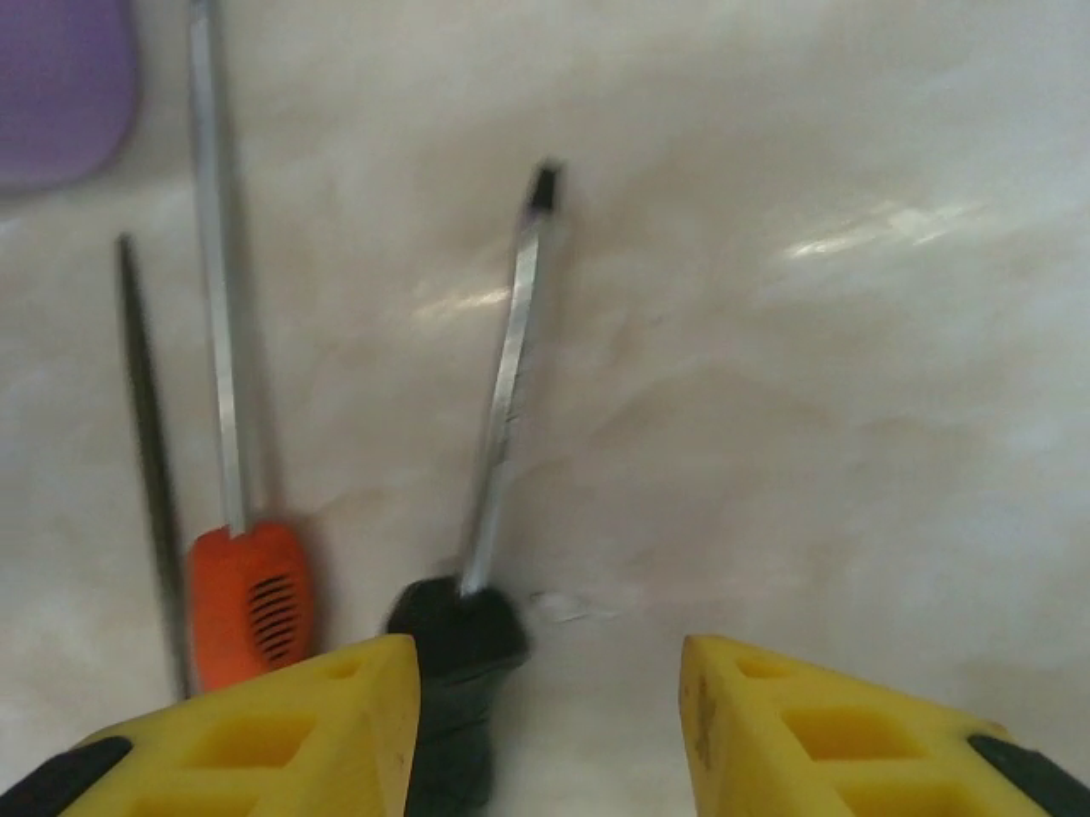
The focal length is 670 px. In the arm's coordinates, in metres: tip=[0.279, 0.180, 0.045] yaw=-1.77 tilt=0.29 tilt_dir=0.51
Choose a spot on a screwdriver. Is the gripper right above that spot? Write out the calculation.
Screwdriver: pixel (464, 625)
Where the gripper would land: (583, 556)
Gap right in the image ≈ -0.020 m
Gap up in the image ≈ -0.009 m
Image right, in the arm's axes = (cos(yaw), sin(yaw)) = (cos(-1.77), sin(-1.77)) = (-0.198, -0.980)
Image up, in the arm's axes = (-sin(yaw), cos(yaw)) = (0.980, -0.198)
Move = gap right · image right + gap up · image up = -0.020 · (-0.198, -0.980) + (-0.009) · (0.980, -0.198) = (-0.005, 0.021) m
Target = tip + move = (0.279, 0.180) + (-0.005, 0.021) = (0.274, 0.201) m
Length of the move = √((-0.005)² + 0.021²) = 0.022 m
Lined up (within 0.02 m)? 0.022 ≥ 0.02, so no
